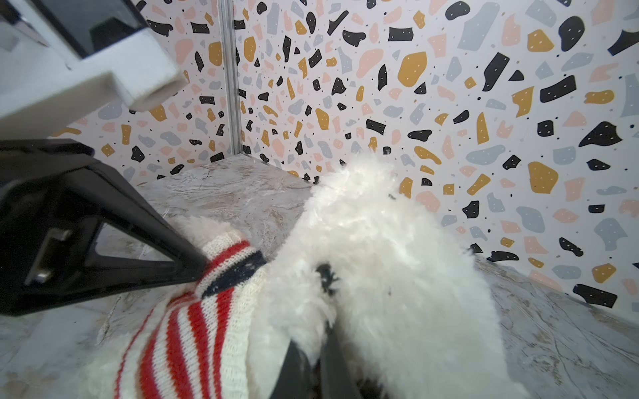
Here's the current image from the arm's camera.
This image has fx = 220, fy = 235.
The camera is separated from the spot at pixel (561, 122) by 39.0cm.
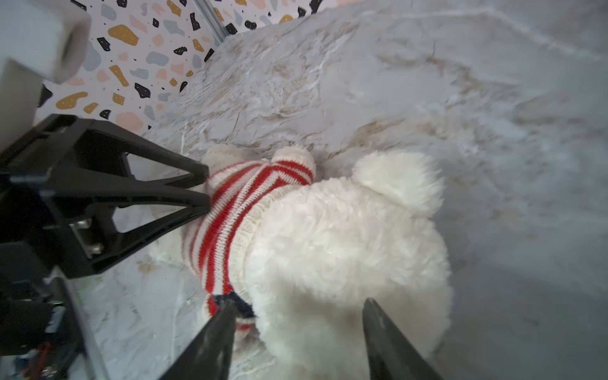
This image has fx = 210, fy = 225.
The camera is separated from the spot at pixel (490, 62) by 24.4cm.
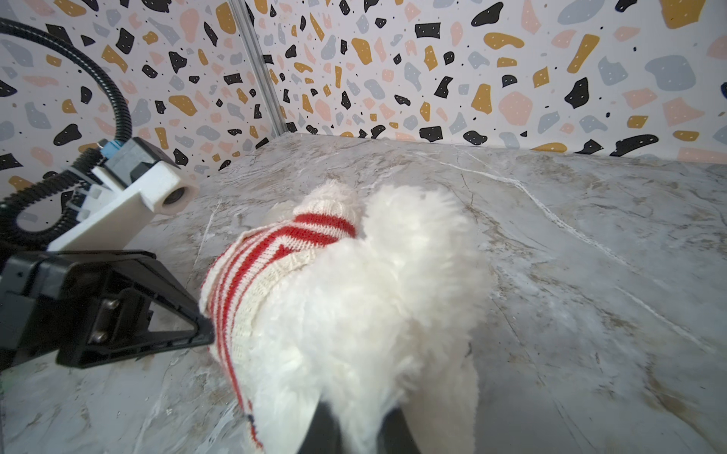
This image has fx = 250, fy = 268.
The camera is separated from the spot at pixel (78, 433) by 24.5cm.
